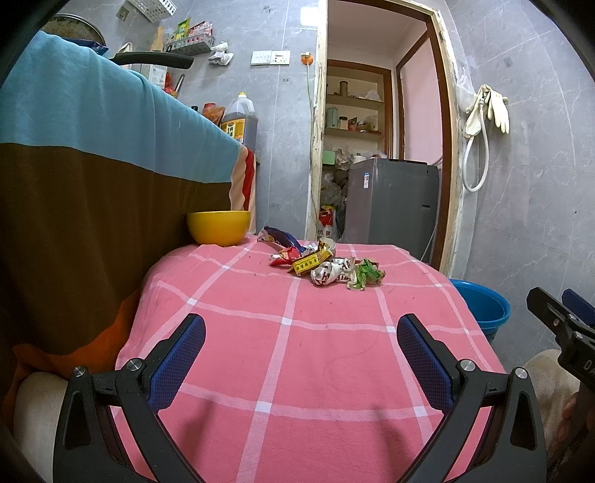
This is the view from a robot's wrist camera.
Estimate the camera's range to the round yellow plastic bowl at (218, 227). (Unit: m) Digits only.
0.405
Next: pixel (204, 355) or pixel (322, 416), which is closer to the camera?
pixel (322, 416)
How far does the desk at (297, 356) lie from the point of view of this shot (m)? Digits only.
0.173
Would you say pixel (382, 88) sits under 3m away from the camera?
yep
what depth is pixel (203, 391) at
(Unit: m) Digits only.
0.126
What's nearer the camera in this picture, pixel (352, 137) or pixel (360, 191)?
pixel (360, 191)
How far is pixel (115, 263) from me, looking through this camera (m)? Digits only.
0.196
Say how far the desk at (297, 356) is from the round yellow plastic bowl at (218, 227). (Unit: m) Digits only.
0.303
